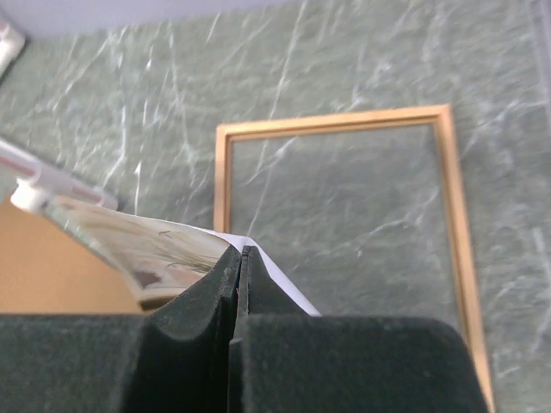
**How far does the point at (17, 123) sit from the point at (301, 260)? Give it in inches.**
approx 22.6 inches

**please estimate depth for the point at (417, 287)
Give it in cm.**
49.3 centimetres from the camera.

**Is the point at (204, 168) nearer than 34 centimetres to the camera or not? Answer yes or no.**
No

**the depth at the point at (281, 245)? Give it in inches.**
That's 20.9 inches.

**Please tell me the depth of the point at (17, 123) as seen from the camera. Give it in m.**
The depth is 0.655 metres.

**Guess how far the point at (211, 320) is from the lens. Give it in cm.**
Looks like 7.3 centimetres.

